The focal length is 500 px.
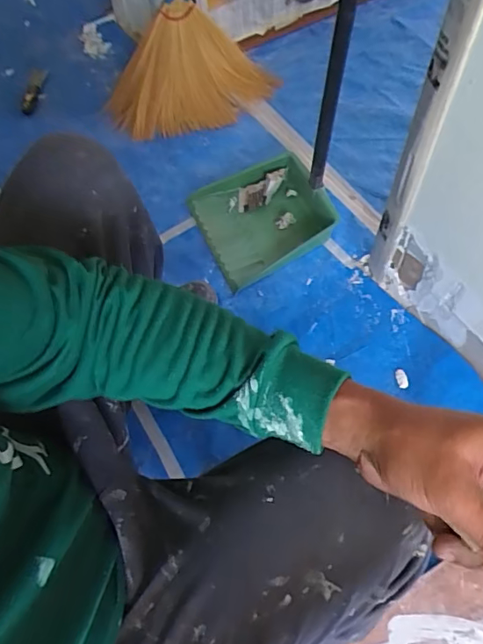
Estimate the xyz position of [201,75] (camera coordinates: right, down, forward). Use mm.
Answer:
(-106, -652, 1322)

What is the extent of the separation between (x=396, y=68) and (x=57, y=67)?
39.17 inches

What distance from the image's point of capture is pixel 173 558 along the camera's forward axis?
1.331 feet

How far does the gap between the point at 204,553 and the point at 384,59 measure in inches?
56.73

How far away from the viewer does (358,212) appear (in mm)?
1164

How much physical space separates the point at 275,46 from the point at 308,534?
4.982 ft

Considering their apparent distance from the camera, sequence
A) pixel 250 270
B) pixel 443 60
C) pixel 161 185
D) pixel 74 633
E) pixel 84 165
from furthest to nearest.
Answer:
pixel 161 185, pixel 250 270, pixel 443 60, pixel 84 165, pixel 74 633

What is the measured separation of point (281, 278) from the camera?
106.8cm

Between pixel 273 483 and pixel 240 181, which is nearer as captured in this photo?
pixel 273 483

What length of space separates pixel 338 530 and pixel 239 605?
0.307 ft

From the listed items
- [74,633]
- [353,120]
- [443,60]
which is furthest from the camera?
[353,120]

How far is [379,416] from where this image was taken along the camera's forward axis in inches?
12.33

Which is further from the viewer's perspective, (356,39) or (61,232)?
(356,39)

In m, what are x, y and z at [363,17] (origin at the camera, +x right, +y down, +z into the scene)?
(0.396, -0.990, 1.627)

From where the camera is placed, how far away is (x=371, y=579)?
0.37m

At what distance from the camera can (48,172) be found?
19.11 inches

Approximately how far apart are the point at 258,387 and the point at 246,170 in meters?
0.92

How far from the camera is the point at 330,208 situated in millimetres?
1066

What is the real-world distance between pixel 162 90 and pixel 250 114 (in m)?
0.24

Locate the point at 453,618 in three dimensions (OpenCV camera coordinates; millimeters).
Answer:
(316, 442, 746)

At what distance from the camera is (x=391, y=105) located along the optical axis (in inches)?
51.30

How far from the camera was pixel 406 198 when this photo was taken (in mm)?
825

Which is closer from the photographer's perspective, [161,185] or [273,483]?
[273,483]
